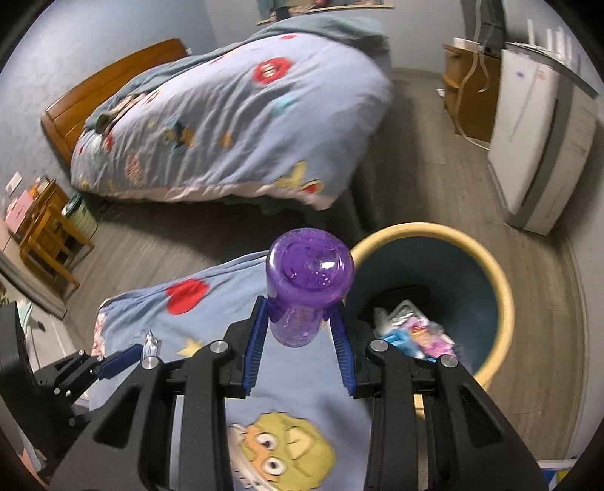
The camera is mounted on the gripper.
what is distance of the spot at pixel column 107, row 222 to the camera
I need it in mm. The z-distance from the camera to the spot at pixel column 107, row 222 is 1132 mm.
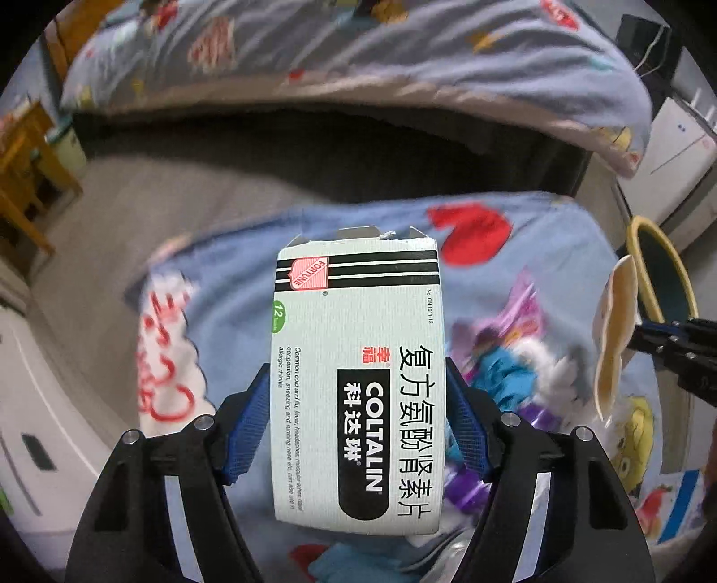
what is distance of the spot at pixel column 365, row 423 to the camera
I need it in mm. The z-distance from the camera to the spot at pixel column 365, row 423 is 94 mm.
